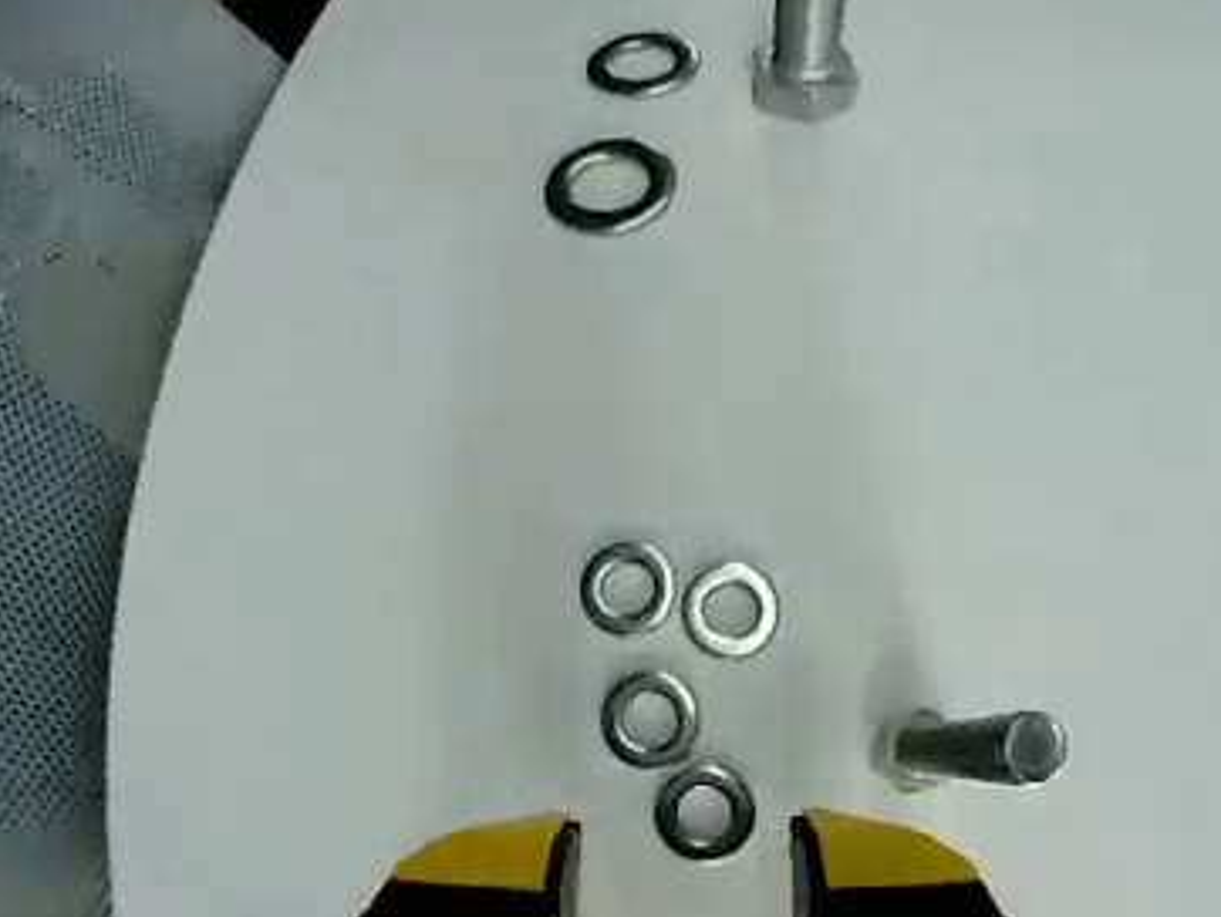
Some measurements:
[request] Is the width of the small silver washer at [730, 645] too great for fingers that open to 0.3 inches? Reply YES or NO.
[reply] YES
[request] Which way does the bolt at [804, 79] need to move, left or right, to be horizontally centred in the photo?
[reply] left
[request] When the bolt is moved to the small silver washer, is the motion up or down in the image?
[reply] down
